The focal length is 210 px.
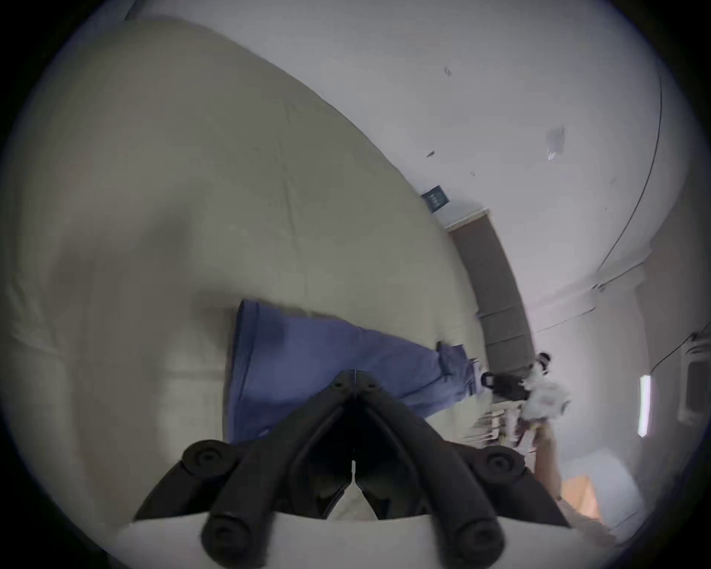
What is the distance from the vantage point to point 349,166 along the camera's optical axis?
473 millimetres

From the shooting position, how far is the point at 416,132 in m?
0.789

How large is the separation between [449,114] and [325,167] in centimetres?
77.2

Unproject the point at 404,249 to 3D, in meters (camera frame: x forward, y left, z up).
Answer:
(0.536, -0.127, 0.090)

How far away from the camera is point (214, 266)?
0.166 m

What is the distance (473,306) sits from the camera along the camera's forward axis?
3.266 ft

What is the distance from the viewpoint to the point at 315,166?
1.147 ft

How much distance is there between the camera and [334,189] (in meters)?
0.373

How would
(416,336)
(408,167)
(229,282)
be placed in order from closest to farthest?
(229,282) < (416,336) < (408,167)

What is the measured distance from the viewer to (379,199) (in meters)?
0.537

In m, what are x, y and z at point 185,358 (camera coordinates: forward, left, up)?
(0.122, 0.131, -0.057)

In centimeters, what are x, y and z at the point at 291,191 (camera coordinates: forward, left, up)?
(27.7, 9.2, 13.3)

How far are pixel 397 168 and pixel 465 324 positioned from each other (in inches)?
32.54

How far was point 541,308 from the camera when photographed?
131.44 inches

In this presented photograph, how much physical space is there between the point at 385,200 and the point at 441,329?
40.3 cm

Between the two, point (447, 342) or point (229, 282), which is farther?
point (447, 342)

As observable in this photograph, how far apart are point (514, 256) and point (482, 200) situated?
43.47 inches

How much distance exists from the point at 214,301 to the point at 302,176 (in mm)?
248

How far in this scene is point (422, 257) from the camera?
63.8 cm

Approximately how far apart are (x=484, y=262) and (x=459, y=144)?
68.5cm

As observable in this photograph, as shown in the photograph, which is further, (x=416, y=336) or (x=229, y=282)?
(x=416, y=336)

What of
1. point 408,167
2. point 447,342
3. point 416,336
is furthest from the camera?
point 408,167

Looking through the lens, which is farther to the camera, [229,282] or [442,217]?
[442,217]
